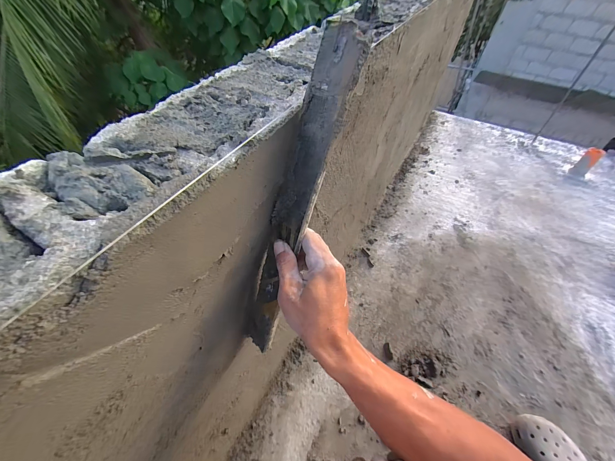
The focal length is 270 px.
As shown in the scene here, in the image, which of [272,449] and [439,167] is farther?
[439,167]

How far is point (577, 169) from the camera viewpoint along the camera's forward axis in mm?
1177

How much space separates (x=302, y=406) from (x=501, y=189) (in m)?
1.10

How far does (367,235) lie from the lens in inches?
38.27

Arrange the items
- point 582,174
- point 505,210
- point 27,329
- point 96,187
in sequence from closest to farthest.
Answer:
point 27,329
point 96,187
point 505,210
point 582,174

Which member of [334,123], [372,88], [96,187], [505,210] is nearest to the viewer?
[96,187]

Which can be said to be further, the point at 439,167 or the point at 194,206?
the point at 439,167

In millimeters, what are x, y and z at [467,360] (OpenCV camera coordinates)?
(426, 345, 709)

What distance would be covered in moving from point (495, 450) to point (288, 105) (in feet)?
1.27

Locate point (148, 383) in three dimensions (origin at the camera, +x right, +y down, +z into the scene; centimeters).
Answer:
(-13.9, 13.4, 23.4)

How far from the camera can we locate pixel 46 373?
148 mm

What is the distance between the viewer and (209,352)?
0.33 m

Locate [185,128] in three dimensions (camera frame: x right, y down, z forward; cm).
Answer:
(-10.9, -9.1, 23.9)

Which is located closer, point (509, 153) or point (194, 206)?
point (194, 206)

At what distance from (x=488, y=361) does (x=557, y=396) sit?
157mm

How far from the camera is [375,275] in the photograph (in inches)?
34.34

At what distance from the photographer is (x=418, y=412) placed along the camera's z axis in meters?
0.26

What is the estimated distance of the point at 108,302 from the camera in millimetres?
163

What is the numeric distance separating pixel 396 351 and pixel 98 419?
68.4cm

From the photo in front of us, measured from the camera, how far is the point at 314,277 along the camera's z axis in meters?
0.27

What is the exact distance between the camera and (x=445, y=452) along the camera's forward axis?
247mm

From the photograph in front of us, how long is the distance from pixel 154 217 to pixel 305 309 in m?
0.16

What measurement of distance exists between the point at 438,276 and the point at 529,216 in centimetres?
51.8
